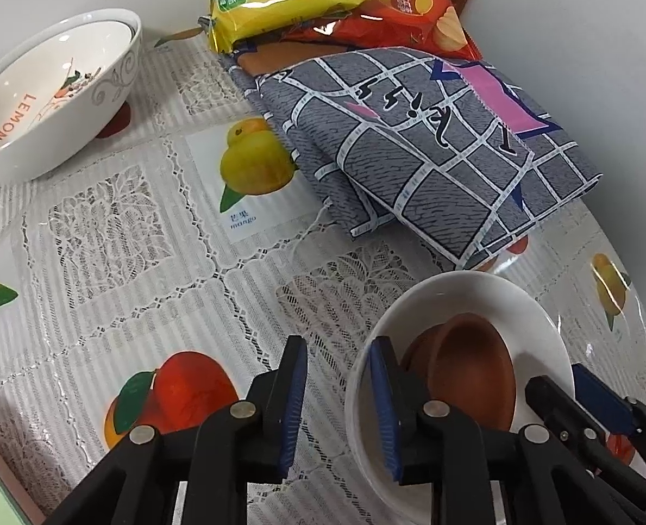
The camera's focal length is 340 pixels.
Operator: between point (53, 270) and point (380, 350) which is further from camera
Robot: point (53, 270)
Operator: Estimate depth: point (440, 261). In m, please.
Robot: 0.207 m
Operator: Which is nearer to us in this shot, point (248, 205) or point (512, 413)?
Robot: point (512, 413)
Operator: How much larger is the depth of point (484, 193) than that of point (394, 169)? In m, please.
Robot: 0.043 m
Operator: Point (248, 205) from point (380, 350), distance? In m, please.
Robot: 0.136 m
